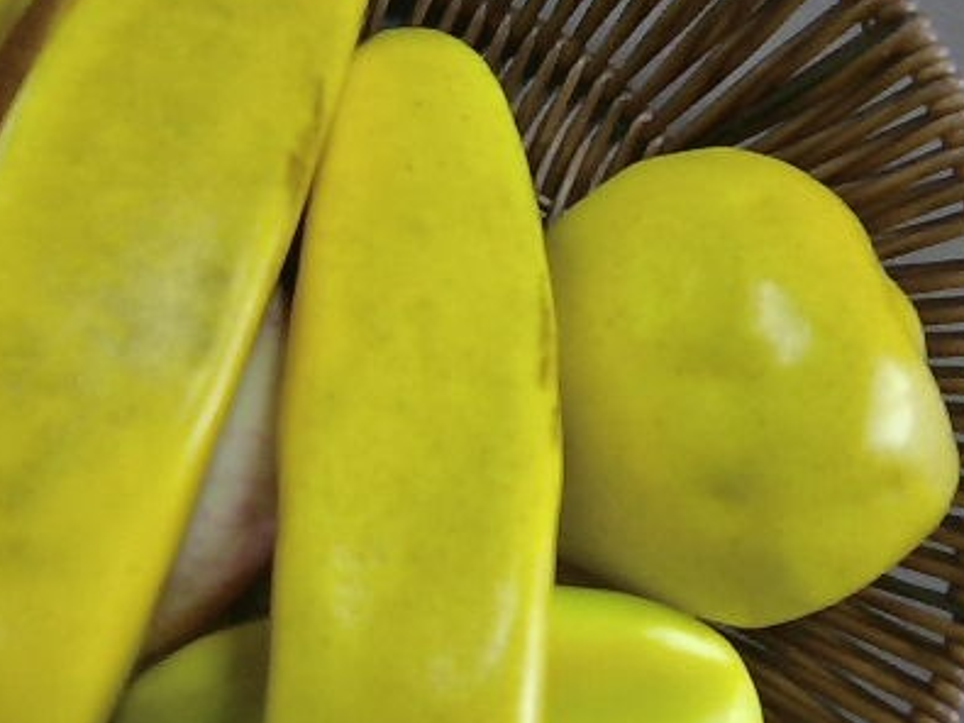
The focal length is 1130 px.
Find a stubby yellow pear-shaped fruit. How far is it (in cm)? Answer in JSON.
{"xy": [760, 453], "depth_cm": 15.7}
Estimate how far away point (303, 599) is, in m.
0.128
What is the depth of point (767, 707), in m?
0.204
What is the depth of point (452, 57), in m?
0.168
